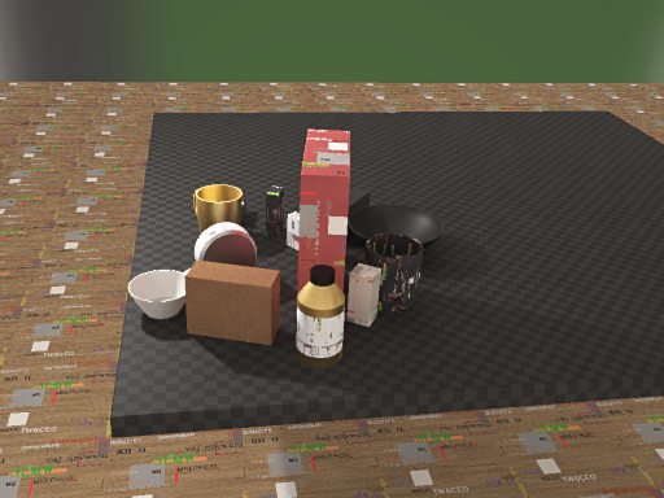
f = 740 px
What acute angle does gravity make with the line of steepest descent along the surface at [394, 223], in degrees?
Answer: 47
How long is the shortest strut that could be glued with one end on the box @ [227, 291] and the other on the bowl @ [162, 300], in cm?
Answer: 1
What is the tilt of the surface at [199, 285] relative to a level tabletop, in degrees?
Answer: 89
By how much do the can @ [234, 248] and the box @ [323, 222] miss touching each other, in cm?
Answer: 7
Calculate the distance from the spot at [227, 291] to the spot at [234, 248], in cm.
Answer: 14
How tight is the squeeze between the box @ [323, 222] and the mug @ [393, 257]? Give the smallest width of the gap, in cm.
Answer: 3
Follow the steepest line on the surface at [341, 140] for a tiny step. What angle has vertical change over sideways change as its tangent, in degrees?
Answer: 0
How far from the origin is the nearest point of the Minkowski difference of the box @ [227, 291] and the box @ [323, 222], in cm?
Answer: 2
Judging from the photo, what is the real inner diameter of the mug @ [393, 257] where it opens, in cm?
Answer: 7
